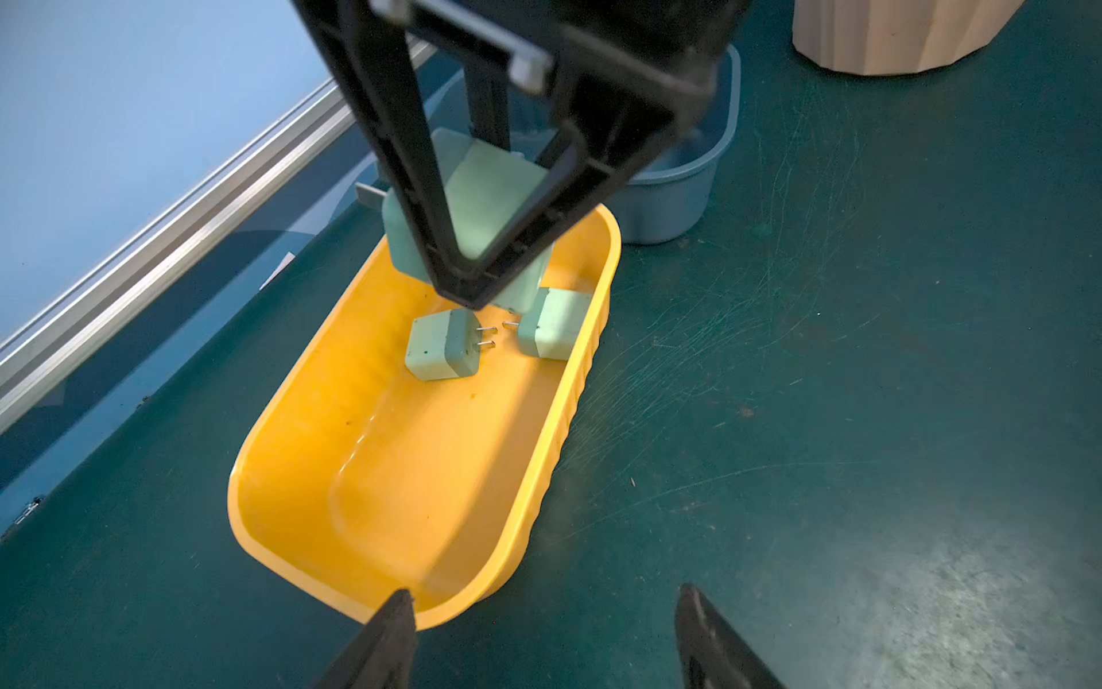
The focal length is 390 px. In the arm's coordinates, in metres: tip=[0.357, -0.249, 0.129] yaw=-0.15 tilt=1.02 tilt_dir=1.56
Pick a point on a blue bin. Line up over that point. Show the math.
Blue bin: pixel (673, 197)
Where the gripper would land: (595, 597)
Gap right in the picture ~ 0.069 m
Gap up in the picture ~ 0.207 m
Picture right, in the arm's axes = (cos(yaw), sin(yaw)) = (cos(-0.15), sin(-0.15)) = (0.989, -0.149)
Picture up, in the arm's axes = (-sin(yaw), cos(yaw)) = (0.149, 0.989)
Move = gap right * picture right + gap up * picture up = 0.069 * (0.989, -0.149) + 0.207 * (0.149, 0.989) = (0.099, 0.194) m
Goal = tip + move = (0.357, -0.249) + (0.099, 0.194) = (0.456, -0.055) m
Distance to move = sqrt(0.099**2 + 0.194**2) = 0.218 m
Lined up to begin with (within 0.02 m)? 0.218 >= 0.02, so no
